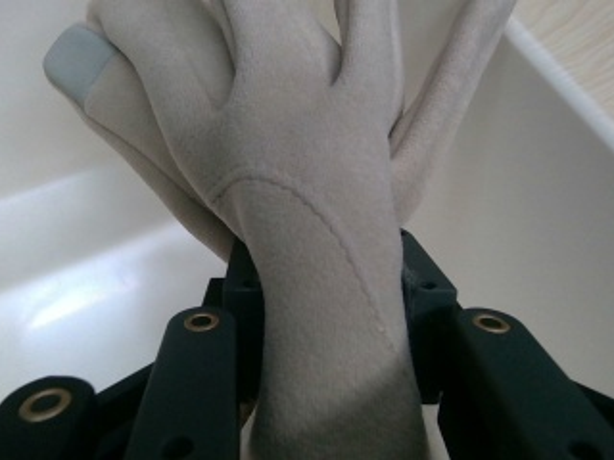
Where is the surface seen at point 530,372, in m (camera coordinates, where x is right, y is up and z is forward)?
(0.033, -0.021, 0.064)

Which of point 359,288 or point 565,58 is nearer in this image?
point 359,288

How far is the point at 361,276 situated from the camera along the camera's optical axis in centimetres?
8.0

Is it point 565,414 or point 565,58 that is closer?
point 565,414

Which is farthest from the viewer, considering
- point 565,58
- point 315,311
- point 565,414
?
point 565,58

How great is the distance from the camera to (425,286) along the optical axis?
3.36 inches

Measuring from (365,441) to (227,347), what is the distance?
28 millimetres

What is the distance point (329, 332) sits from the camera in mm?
76

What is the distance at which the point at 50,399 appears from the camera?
0.194 feet

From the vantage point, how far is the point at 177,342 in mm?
68

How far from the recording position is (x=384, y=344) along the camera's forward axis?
0.07 meters

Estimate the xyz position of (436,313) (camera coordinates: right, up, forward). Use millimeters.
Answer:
(25, -16, 83)

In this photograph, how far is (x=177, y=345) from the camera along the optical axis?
6.7cm

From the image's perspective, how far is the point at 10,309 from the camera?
0.736 feet

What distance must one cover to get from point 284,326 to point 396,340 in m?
0.02

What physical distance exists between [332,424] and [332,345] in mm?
13
